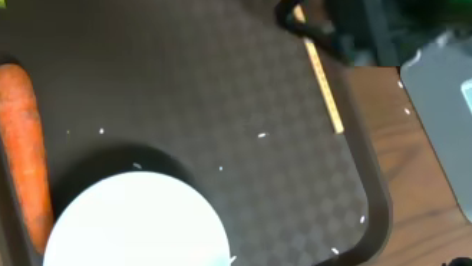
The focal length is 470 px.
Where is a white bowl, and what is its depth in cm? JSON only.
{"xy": [138, 213], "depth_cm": 32.8}
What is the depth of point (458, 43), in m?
0.384
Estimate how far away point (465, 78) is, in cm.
38.8
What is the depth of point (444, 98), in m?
0.413
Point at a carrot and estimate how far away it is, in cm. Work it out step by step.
Position in the image: (13, 101)
Edge pixels: (7, 162), (45, 155)
Span in pixels = √((45 - 7)² + (162 - 155)²) = 39 px
Physical span ≈ 2.5 cm
Distance = focal length × physical span / span in pixels = 470 × 2.5 / 39 = 30.1 cm
